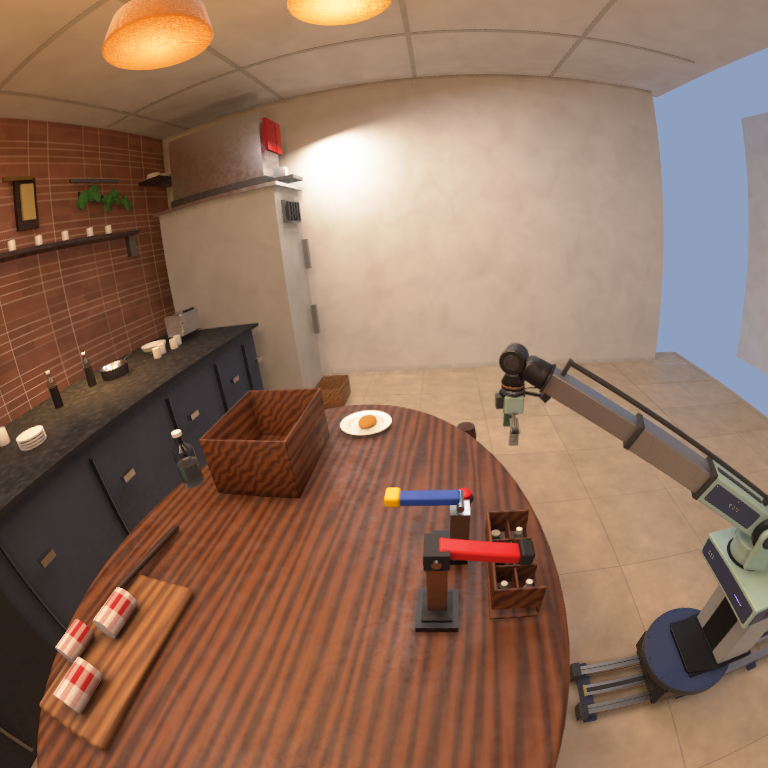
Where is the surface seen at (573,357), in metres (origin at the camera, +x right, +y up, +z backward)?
(2.409, 0.337, -4.539)

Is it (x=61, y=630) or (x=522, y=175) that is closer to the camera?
(x=61, y=630)

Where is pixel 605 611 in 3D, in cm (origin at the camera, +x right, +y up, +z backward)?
(110.5, -113.5, -148.9)

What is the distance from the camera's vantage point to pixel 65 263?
2.810 m

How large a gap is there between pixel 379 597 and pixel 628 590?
1.509m

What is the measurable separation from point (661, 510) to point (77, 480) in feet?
11.579

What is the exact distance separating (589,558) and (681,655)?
2.938 feet

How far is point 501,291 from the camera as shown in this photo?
436.0cm

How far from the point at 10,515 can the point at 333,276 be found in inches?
160.23

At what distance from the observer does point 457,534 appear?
104.9 cm

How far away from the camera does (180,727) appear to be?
1.866 ft

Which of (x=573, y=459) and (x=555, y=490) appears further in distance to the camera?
(x=573, y=459)

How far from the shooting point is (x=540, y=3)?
1.763 metres

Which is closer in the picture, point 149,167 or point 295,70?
point 295,70

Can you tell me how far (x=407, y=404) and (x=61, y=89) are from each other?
4.574m

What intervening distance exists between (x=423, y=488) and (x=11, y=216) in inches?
155.65

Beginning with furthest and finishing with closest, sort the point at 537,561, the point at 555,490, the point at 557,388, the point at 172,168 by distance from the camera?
the point at 172,168 > the point at 555,490 > the point at 537,561 > the point at 557,388

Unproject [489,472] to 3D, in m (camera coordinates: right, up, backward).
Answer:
(0.415, -0.348, -1.465)

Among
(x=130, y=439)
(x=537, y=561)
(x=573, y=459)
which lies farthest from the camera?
(x=573, y=459)

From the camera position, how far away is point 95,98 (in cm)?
221.4

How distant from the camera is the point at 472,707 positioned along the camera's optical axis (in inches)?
24.91

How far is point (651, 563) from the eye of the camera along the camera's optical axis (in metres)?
1.675

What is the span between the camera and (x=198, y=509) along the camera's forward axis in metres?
1.382
